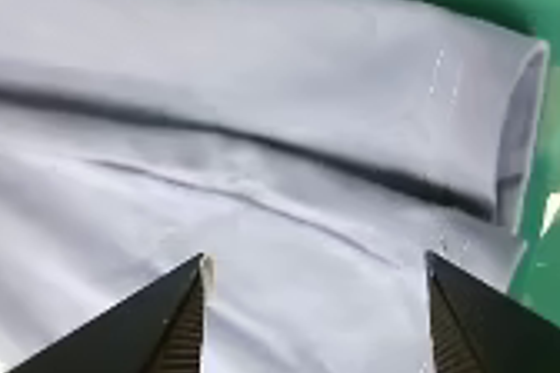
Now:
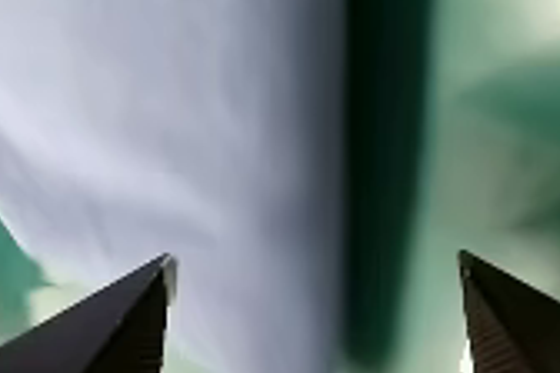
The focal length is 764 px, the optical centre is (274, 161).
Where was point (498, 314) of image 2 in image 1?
on the gripper
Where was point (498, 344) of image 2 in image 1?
on the gripper
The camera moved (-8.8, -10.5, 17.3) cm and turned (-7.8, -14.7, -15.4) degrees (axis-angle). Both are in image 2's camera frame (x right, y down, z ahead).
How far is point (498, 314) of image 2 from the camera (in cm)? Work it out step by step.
Match in image 1: it moves with the camera, so can't triangulate
Depth by eye ≈ 13.8 cm
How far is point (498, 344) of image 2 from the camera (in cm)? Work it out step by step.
Match in image 1: it moves with the camera, so can't triangulate
Depth by eye ≈ 14.0 cm
